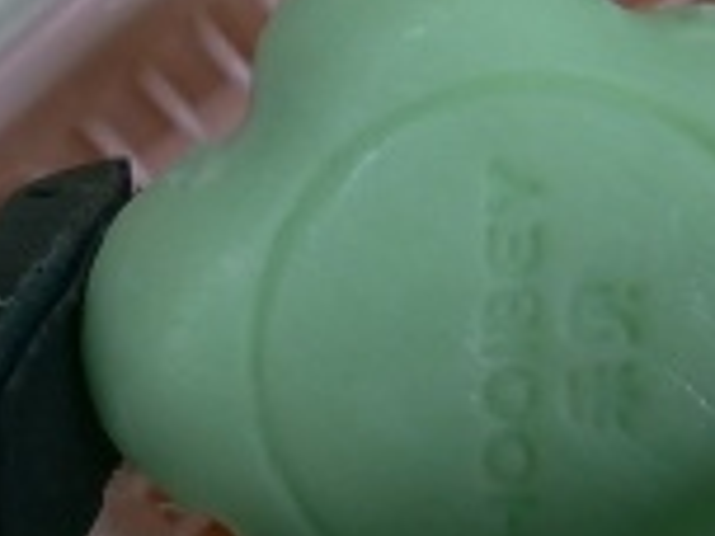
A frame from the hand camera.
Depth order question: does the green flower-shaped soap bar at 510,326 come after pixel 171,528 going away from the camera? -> no
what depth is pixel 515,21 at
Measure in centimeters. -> 6.8cm
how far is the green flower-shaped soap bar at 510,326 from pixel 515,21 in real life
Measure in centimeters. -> 2.1cm
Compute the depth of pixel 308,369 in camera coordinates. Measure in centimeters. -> 7.2cm
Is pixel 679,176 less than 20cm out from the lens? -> yes
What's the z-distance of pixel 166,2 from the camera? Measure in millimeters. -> 128mm
